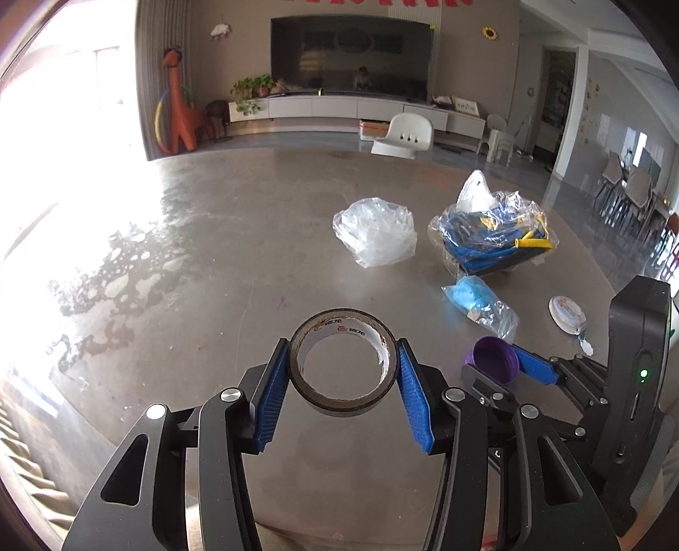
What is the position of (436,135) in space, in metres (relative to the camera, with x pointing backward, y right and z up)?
(-2.324, 1.025, 1.585)

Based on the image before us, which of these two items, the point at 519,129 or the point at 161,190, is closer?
the point at 161,190

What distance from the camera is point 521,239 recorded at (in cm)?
20.7

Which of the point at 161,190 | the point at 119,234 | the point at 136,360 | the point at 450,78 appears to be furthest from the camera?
the point at 450,78

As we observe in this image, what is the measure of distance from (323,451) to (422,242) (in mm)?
254

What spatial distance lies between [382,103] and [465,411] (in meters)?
2.714

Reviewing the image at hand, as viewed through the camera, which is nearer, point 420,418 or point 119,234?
point 420,418

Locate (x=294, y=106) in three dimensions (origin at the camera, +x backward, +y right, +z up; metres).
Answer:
(-2.147, -0.457, 1.788)

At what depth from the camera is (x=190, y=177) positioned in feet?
1.550

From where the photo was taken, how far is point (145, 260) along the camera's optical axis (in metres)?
0.266

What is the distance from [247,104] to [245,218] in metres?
2.632

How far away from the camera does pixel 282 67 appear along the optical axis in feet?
6.307

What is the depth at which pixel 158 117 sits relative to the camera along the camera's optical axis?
165.5cm

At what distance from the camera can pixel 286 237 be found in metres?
0.302

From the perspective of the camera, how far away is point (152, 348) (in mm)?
181

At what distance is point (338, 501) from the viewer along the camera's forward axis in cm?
11.5

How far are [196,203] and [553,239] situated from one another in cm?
49.6

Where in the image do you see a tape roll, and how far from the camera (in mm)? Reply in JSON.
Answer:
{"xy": [344, 368], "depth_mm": 185}
